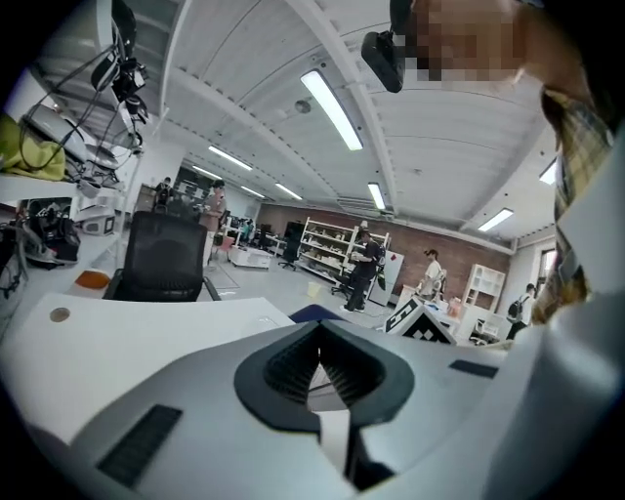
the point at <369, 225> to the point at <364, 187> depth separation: 1.17m
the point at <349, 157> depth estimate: 2.58m
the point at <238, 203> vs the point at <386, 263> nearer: the point at <386, 263>
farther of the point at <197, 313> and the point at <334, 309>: the point at <334, 309>
